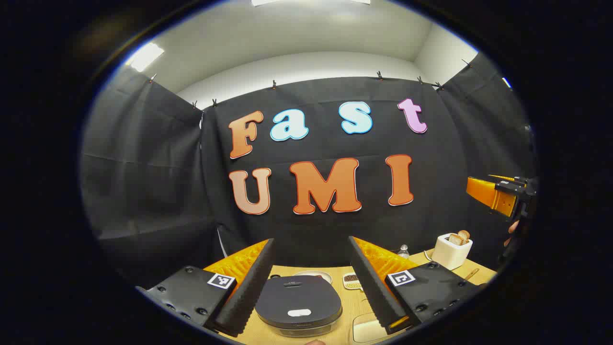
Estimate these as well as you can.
the surface at (278, 85) depth: 103.5 cm.
nearest pick (the surface at (335, 176), the surface at (350, 70)): The surface at (335, 176).
the surface at (288, 174) depth: 83.6 cm.
sensor-to-surface at (271, 152) distance: 88.0 cm.
camera range to the surface at (323, 137): 81.6 cm.
